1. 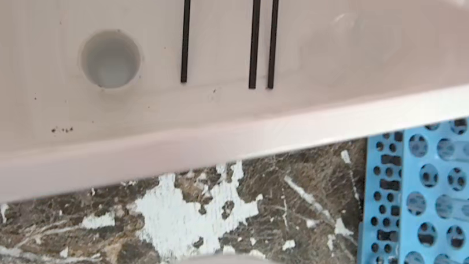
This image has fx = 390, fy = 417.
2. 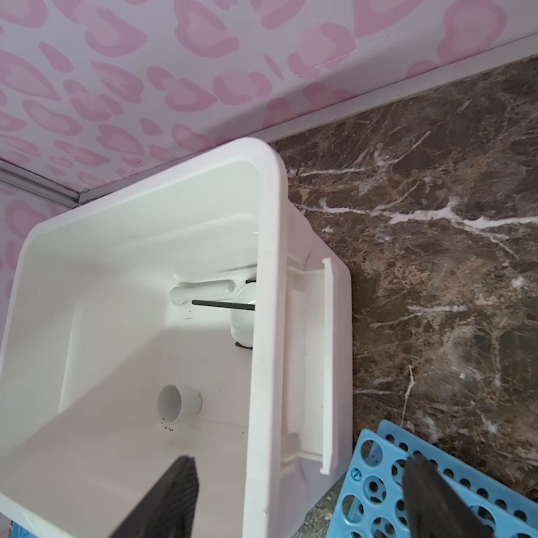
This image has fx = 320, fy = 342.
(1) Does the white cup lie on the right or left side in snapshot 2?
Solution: left
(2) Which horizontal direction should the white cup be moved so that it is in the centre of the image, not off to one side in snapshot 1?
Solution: right
